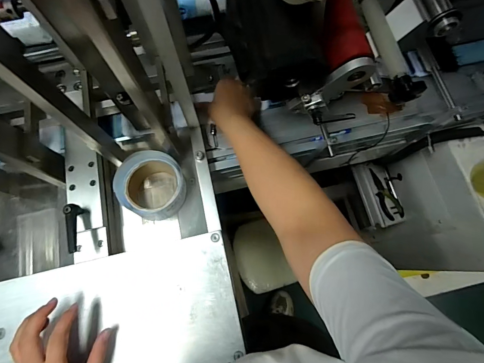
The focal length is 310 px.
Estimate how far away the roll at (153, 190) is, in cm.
50.7
